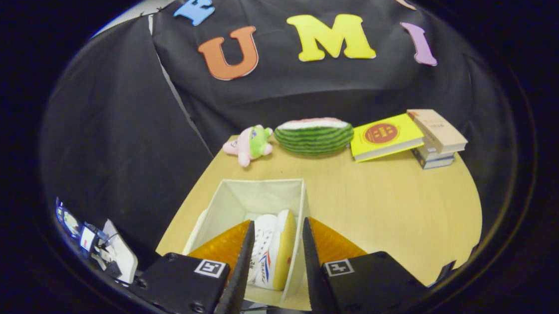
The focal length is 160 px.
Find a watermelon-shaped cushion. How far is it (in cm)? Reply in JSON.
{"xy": [312, 136], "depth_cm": 51.7}
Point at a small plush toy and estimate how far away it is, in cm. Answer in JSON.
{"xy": [250, 146], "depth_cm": 62.0}
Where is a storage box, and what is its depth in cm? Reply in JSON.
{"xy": [245, 198], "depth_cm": 37.8}
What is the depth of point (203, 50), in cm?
57.3
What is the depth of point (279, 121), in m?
0.808
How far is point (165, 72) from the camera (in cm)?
64.3
